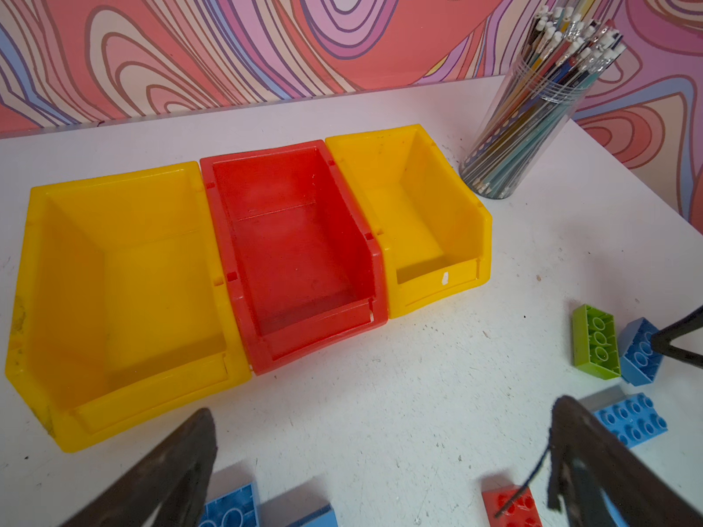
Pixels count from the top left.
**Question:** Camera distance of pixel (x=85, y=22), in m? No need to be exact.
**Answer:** About 0.34m

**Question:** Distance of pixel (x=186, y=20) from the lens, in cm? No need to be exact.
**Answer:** About 37cm

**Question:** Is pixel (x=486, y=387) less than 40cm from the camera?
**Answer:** Yep

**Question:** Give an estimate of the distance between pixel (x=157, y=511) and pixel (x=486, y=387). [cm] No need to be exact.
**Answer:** About 28cm

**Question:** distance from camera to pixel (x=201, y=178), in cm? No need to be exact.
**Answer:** About 26cm

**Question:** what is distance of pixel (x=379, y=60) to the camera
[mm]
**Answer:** About 508mm

